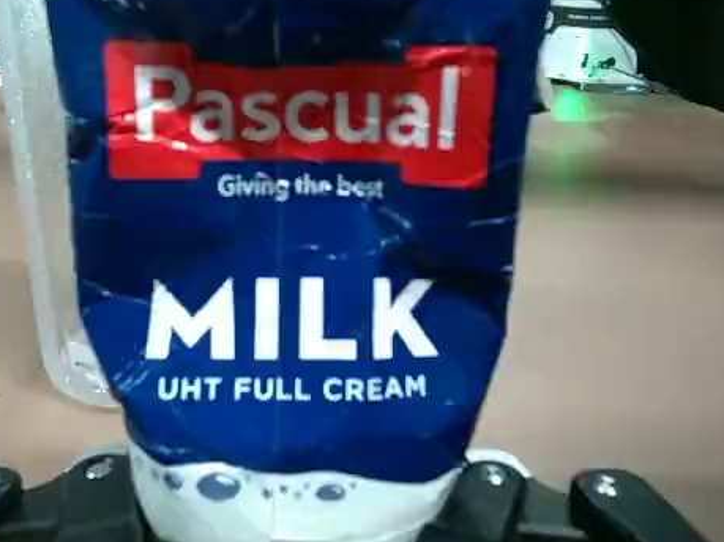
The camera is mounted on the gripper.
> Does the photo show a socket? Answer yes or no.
No
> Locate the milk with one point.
x=291, y=188
